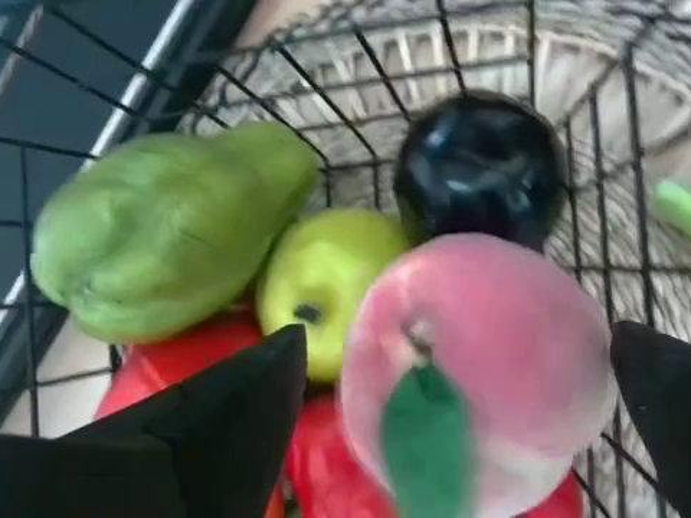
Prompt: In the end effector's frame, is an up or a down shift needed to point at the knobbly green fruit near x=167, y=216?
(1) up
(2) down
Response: 1

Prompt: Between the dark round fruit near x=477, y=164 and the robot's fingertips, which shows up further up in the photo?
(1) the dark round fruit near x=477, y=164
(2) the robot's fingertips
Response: 1

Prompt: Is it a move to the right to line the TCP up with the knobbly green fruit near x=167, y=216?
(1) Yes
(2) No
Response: 2

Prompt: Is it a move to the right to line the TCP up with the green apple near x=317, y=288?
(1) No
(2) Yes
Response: 1

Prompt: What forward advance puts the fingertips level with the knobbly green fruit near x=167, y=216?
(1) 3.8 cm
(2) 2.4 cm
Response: 1

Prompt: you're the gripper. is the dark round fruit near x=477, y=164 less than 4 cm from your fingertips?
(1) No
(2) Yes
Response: 1

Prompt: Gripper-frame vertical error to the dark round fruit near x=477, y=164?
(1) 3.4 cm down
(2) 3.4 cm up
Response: 2

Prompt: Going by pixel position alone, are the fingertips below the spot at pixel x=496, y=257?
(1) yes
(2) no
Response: 1

